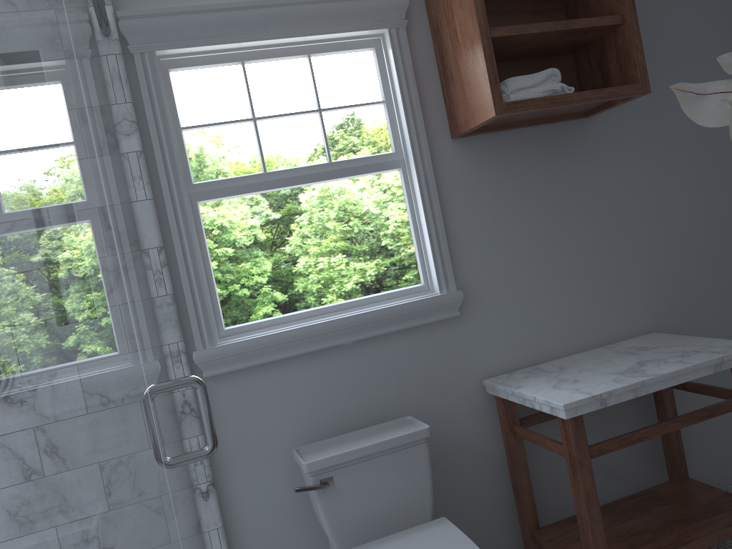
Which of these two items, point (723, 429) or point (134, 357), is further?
point (723, 429)

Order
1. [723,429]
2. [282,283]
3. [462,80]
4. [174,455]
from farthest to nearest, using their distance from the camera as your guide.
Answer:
[282,283] > [723,429] > [462,80] > [174,455]

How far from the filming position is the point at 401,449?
211 centimetres

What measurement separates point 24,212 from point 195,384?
0.94 metres

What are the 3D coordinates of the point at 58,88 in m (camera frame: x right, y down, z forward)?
(-0.75, -0.46, 1.56)

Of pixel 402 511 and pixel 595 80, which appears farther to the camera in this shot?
pixel 595 80

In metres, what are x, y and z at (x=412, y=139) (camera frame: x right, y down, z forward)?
(0.17, -0.51, 2.40)

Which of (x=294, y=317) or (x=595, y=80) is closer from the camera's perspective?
(x=294, y=317)

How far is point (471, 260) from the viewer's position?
2.49 meters

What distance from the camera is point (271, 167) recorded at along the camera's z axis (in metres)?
14.9

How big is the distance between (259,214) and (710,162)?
41.2 ft

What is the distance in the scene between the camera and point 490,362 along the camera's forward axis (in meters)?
2.50

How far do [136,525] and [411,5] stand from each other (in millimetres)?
2063

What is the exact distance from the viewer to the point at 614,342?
2.67 metres

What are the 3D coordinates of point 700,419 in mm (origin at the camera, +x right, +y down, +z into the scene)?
(1141, 493, 2160)

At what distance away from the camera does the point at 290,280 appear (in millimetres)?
14506

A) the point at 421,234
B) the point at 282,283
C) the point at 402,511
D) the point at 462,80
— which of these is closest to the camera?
the point at 402,511

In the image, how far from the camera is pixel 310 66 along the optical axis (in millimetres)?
2388

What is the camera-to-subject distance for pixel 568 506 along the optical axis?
8.50ft

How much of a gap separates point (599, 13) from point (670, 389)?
153cm

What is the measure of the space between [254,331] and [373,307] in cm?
45

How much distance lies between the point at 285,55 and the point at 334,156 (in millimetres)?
12895

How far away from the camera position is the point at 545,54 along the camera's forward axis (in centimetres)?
254
